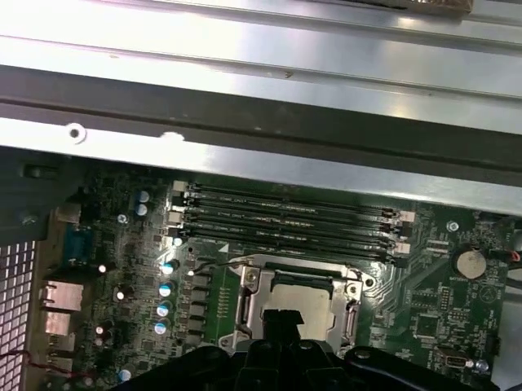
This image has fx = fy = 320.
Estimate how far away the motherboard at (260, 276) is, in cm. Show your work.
Actual span ≈ 31.4 cm
Endpoints: (46, 276), (506, 276)
Span in pixels = 506 - 46 = 460 px
Depth = focal length * actual span / span in pixels = 320 * 31.4 / 460 = 21.8 cm
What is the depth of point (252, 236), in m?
0.228
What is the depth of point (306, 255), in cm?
22.7
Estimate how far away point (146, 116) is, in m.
0.075
